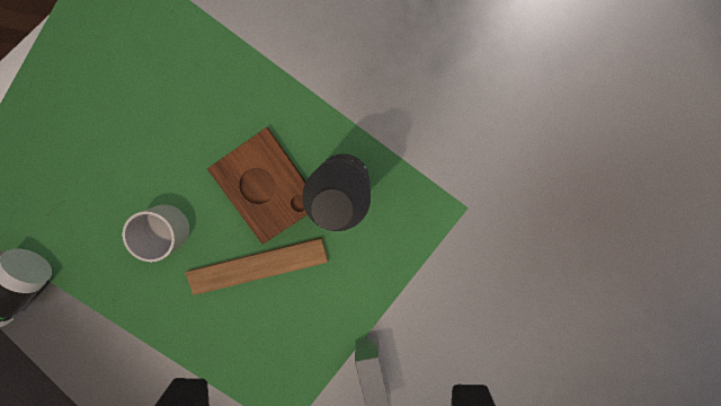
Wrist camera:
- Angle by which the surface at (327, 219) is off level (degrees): 0
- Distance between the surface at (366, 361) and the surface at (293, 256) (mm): 137
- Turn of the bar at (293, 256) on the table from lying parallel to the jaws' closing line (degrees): 15
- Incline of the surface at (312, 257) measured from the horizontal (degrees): 0
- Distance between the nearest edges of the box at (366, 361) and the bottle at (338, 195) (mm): 158
